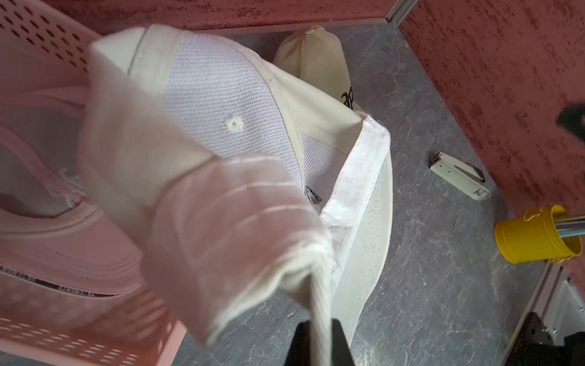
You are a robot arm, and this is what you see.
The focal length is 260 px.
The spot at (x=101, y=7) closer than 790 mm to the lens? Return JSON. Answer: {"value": true}
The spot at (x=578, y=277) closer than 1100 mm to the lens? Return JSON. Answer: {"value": true}
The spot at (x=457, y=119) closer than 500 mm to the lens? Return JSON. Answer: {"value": false}
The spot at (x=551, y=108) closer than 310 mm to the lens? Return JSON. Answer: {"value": false}
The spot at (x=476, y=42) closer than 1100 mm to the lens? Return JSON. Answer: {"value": true}
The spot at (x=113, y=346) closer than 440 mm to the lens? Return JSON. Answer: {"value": true}
